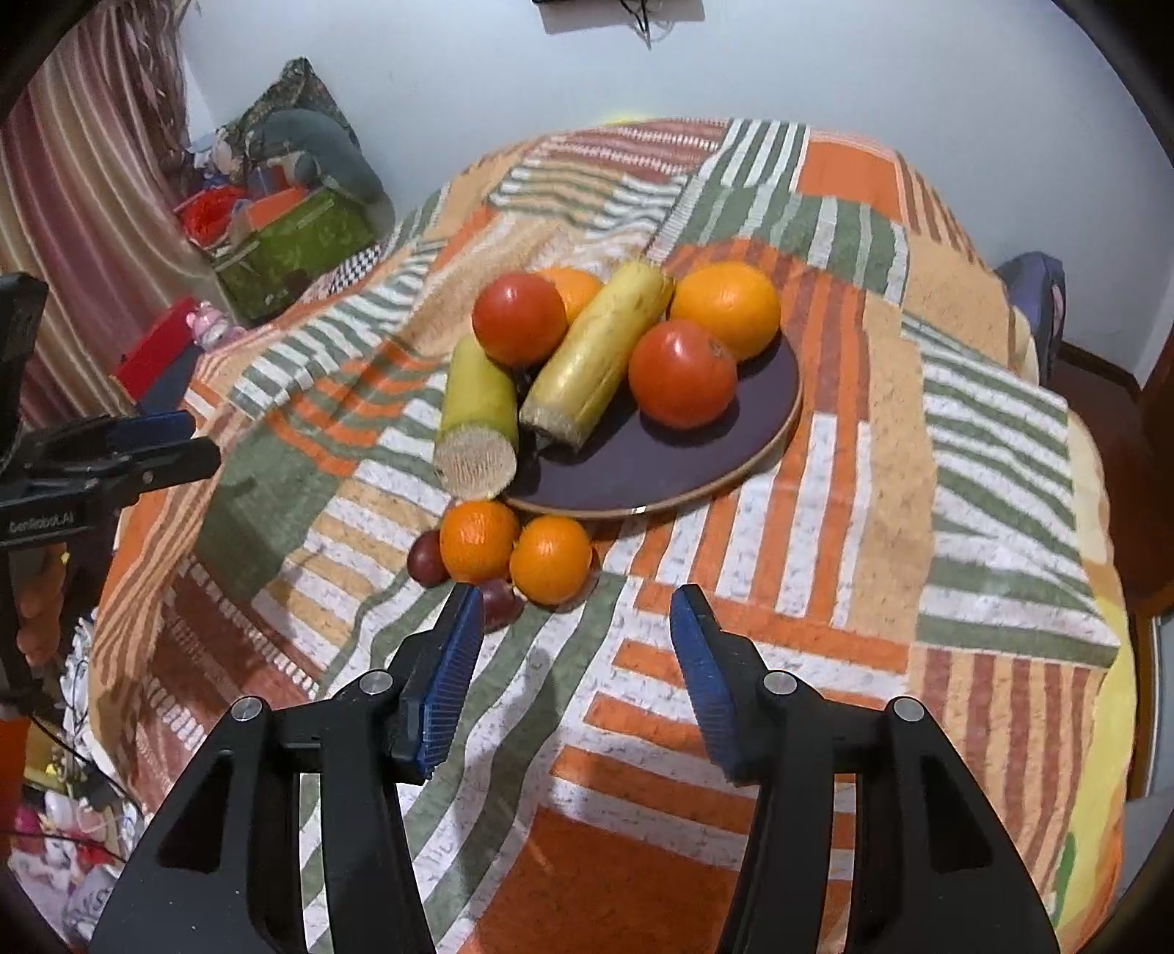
### Does the small orange fruit @ (552, 558) fit in 6 centimetres of space side to side? Reply YES or NO.
YES

### Guess how far the dark purple plate @ (637, 465) is from the lens. (in centimetres)
20.3

### How long would a straight line from the cloth @ (923, 544) to the small orange fruit @ (552, 558) be? (in centimetres)
14.8

